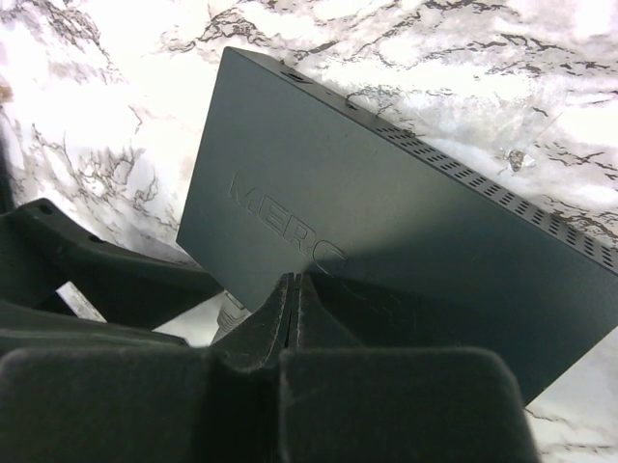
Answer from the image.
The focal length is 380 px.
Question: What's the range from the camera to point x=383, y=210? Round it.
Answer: Point x=383, y=210 is at a depth of 12 cm.

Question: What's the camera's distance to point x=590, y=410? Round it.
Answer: The camera is separated from point x=590, y=410 by 13 cm.

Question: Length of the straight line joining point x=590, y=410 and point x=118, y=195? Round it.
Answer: Taking depth into account, point x=590, y=410 and point x=118, y=195 are 28 cm apart.

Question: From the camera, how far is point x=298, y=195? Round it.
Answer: The estimated depth of point x=298, y=195 from the camera is 14 cm.

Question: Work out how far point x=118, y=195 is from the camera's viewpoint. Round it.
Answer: The distance from the camera to point x=118, y=195 is 26 cm.

